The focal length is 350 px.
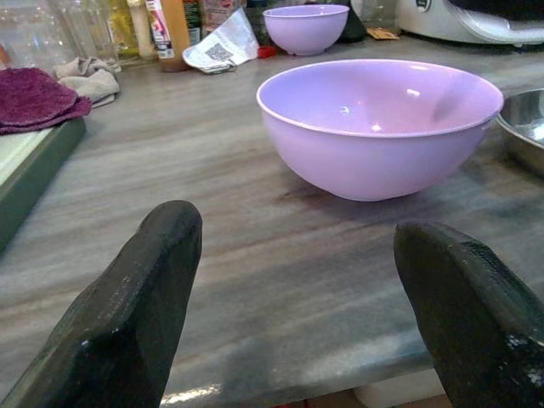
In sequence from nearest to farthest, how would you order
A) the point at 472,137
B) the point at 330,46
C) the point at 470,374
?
the point at 470,374, the point at 472,137, the point at 330,46

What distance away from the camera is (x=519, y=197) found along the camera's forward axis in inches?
8.45

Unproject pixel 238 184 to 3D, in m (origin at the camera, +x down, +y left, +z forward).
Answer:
(-0.013, 0.026, 0.249)

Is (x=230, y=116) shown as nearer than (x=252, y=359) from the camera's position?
No

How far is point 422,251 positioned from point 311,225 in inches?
4.79

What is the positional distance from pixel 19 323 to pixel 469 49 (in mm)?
626

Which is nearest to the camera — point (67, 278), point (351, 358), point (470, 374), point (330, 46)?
point (470, 374)

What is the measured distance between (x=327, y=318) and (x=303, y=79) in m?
0.177

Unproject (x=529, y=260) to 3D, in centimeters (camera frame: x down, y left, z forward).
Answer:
(3.0, -13.1, 17.4)

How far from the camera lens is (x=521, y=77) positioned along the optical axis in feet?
1.337

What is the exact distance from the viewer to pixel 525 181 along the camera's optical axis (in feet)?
0.747

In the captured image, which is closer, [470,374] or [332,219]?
[470,374]

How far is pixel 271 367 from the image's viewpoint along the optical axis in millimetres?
138

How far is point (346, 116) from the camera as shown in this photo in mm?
269

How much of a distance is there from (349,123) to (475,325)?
0.223 m

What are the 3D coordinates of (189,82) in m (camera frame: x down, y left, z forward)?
(-0.167, 0.118, 0.480)

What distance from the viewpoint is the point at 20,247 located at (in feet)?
0.681

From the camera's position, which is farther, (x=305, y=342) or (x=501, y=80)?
(x=501, y=80)

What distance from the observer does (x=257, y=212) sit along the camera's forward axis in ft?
0.724

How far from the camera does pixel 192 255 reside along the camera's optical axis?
3.68 inches

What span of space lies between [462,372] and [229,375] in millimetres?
94

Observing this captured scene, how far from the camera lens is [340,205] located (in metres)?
0.221

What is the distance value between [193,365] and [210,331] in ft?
0.053
